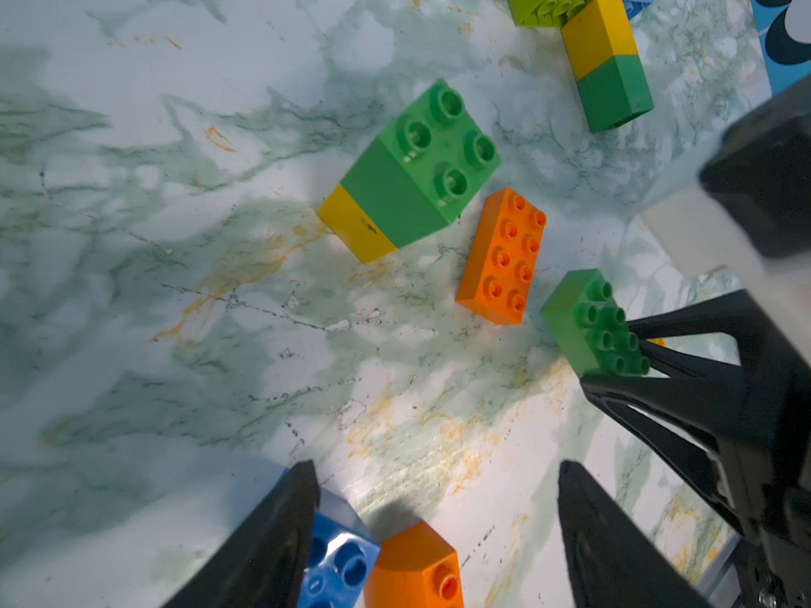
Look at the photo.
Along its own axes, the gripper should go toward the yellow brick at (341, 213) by 0.035 meters to the left and 0.042 meters up.
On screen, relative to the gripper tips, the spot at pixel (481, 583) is lower.
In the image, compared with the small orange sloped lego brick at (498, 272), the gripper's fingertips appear lower.
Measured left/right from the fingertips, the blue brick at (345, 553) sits 0.027 meters to the left.
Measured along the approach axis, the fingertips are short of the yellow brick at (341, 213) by 0.080 meters.
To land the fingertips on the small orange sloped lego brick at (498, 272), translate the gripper 0.036 meters to the right, 0.003 meters up and 0.108 meters forward.
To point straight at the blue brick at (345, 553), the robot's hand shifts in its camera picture down.
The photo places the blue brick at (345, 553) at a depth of 0.117 meters.
